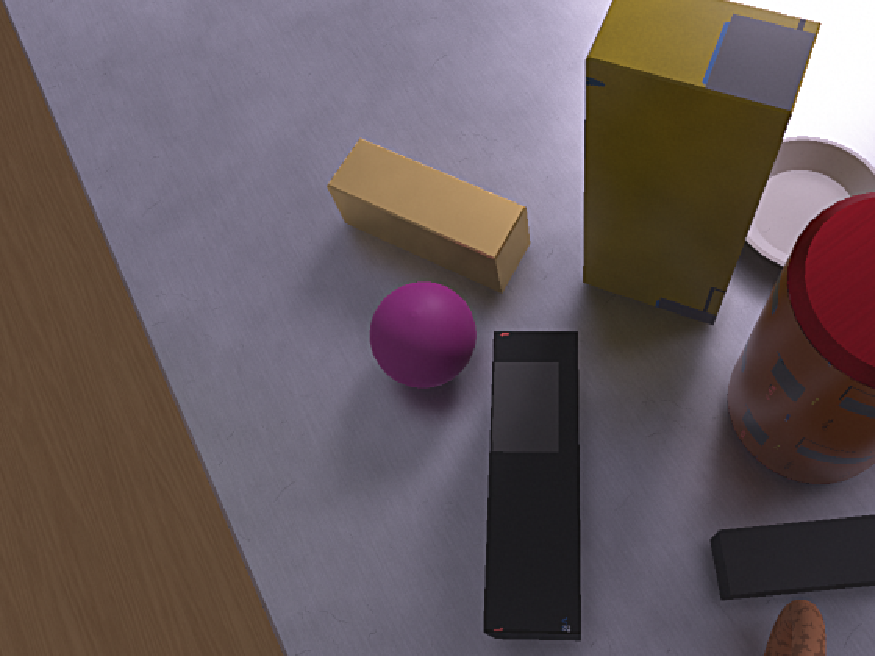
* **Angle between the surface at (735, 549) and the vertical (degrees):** 90°
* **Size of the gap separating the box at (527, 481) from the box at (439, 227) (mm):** 37 millimeters
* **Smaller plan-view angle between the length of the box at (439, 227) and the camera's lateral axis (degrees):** 30°
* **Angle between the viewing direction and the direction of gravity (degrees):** 24°
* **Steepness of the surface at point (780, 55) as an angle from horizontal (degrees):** 0°
